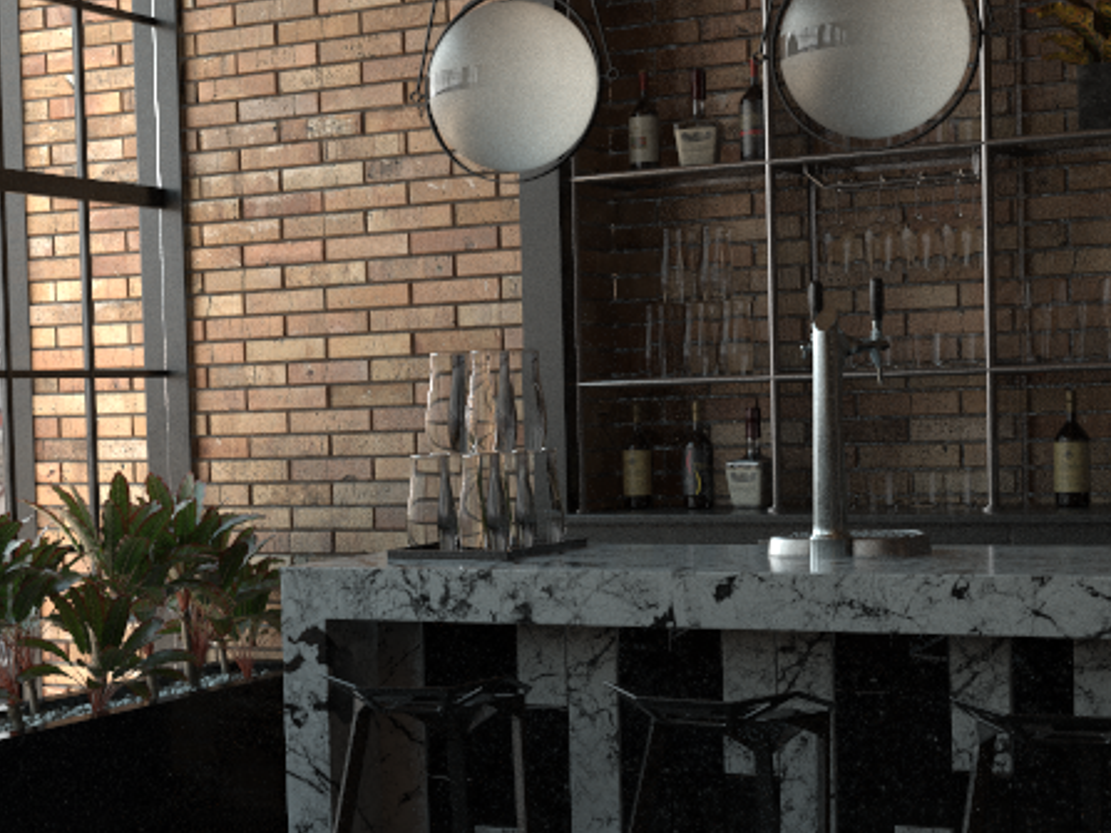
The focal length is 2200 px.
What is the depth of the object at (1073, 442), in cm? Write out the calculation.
Endpoints: (1071, 390), (1071, 507)
Physical span ≈ 29.9 cm
Span in pixels = 507 - 390 = 117 px
Depth = focal length · physical span / span in pixels = 2200 · 29.9 / 117 = 562.2 cm
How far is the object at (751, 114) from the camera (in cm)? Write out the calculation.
Endpoints: (752, 53), (752, 161)
Physical span ≈ 29.4 cm
Span in pixels = 161 - 53 = 108 px
Depth = focal length · physical span / span in pixels = 2200 · 29.4 / 108 = 598.9 cm
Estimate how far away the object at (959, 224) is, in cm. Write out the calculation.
Endpoints: (957, 167), (957, 266)
Physical span ≈ 25.6 cm
Span in pixels = 266 - 167 = 99 px
Depth = focal length · physical span / span in pixels = 2200 · 25.6 / 99 = 568.9 cm
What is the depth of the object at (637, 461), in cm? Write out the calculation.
Endpoints: (636, 401), (636, 509)
Physical span ≈ 30.5 cm
Span in pixels = 509 - 401 = 108 px
Depth = focal length · physical span / span in pixels = 2200 · 30.5 / 108 = 621.3 cm
